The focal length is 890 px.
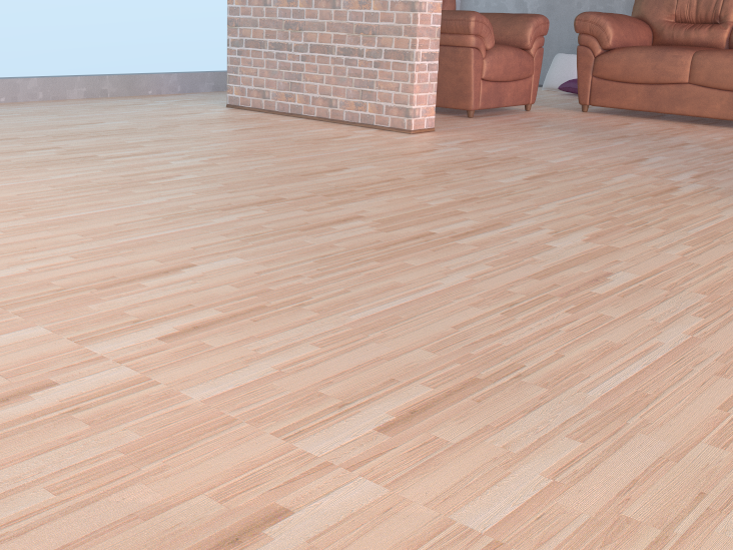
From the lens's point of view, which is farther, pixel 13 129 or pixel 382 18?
pixel 382 18

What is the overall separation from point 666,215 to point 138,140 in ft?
7.51

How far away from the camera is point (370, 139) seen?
14.0ft

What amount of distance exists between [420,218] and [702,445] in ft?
4.76

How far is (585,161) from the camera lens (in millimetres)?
3885

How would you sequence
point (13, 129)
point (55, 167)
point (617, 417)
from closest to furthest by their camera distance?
point (617, 417)
point (55, 167)
point (13, 129)

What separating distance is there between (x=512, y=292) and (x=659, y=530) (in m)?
0.95

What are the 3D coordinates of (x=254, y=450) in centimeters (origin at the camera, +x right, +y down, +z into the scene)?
(-16, 24, 124)

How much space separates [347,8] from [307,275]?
2932 millimetres

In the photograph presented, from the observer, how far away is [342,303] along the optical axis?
1.88 metres

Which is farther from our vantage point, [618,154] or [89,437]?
[618,154]

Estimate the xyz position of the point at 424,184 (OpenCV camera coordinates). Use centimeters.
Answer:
(21, -33, 321)

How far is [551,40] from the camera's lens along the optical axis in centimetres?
788

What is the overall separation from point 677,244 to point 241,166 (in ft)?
5.45

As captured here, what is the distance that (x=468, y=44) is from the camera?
5.17 meters

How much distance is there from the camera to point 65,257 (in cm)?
211

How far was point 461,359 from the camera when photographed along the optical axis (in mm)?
1602

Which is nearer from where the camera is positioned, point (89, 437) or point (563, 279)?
point (89, 437)

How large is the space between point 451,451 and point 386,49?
11.7 feet

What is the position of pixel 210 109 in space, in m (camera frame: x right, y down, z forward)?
(-0.92, -0.98, 5.22)

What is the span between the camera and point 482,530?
108cm

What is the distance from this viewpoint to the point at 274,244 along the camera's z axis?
231cm

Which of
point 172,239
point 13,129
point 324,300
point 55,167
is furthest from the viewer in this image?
point 13,129
